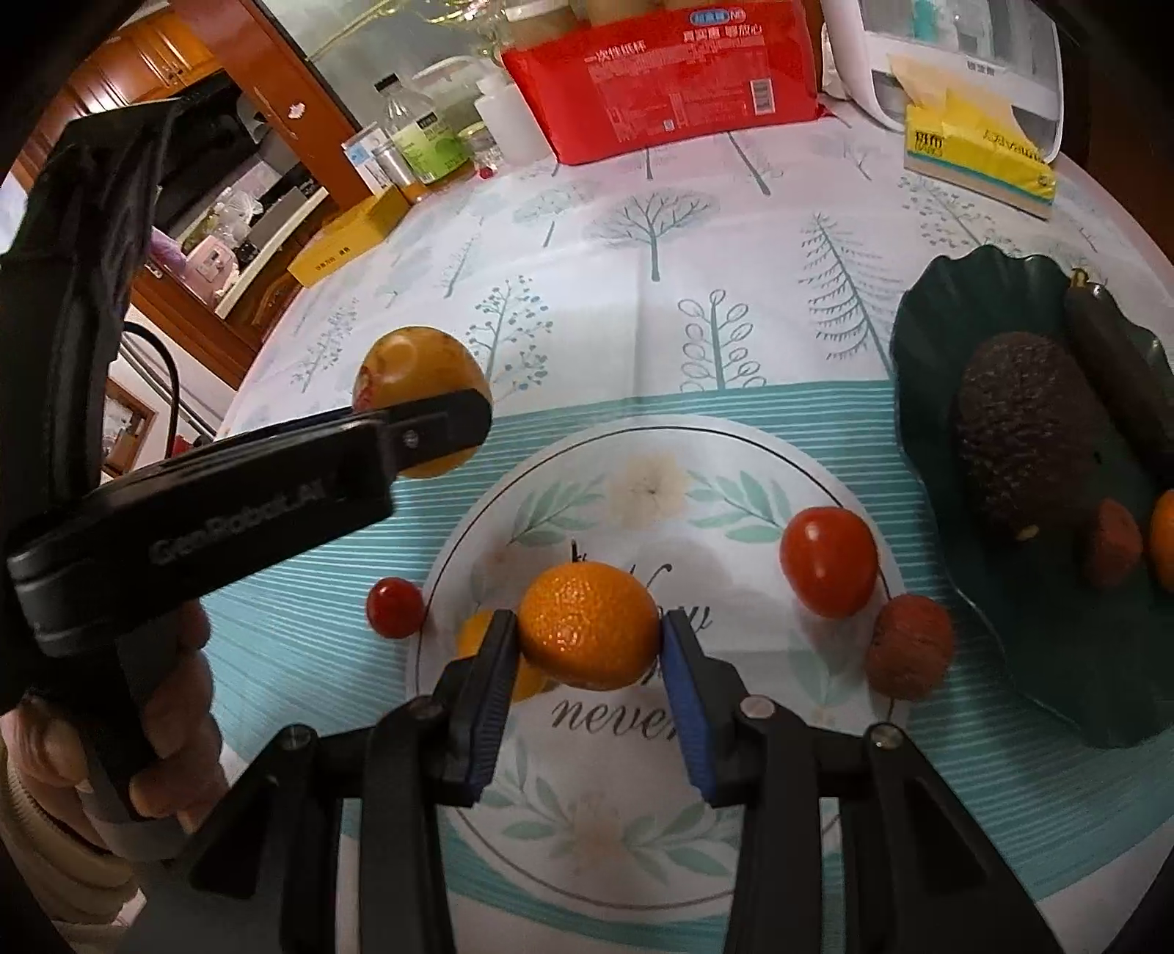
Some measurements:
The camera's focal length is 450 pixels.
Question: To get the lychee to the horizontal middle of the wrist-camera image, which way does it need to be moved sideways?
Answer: Left

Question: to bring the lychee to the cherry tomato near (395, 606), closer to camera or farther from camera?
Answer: Farther

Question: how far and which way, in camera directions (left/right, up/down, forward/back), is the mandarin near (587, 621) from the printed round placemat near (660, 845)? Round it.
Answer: 2 cm left, 9 cm up, 1 cm back

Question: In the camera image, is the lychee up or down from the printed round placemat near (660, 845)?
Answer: Up

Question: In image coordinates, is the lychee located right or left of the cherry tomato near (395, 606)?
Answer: Right

